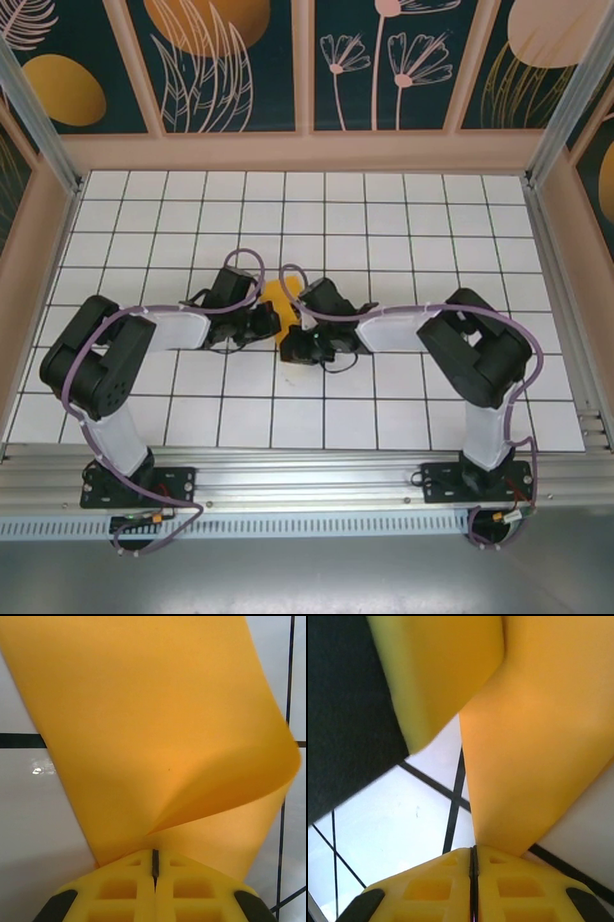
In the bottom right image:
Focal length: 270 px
Question: Lining up with the sheet at <557, 733> — what's the left/right and up/down move for the gripper, in inches?
Answer: 0.8 inches to the right / 1.9 inches up

Question: Tell me the distance from the viewpoint to the sheet at <557, 733>. (Unit: inches)
Answer: approximately 2.6 inches

